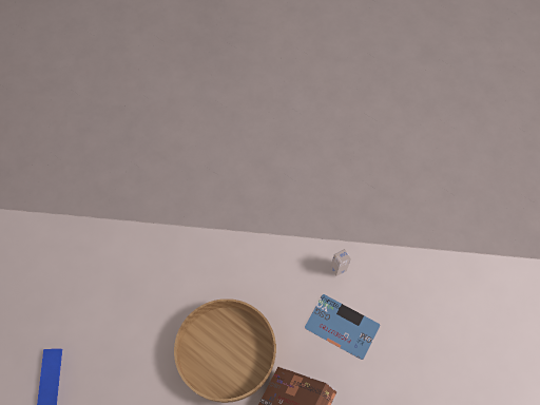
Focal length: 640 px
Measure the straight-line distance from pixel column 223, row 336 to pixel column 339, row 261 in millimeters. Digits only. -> 180
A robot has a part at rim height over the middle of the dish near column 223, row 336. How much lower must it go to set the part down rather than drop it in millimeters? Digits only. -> 25
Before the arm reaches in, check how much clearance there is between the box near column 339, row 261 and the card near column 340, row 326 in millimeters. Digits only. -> 30
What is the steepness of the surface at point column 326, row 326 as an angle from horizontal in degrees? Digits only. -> 0
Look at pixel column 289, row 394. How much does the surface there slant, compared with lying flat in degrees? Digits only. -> 41
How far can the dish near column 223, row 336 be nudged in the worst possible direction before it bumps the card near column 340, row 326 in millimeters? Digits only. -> 45
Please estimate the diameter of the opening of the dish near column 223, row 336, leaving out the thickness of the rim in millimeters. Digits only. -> 123
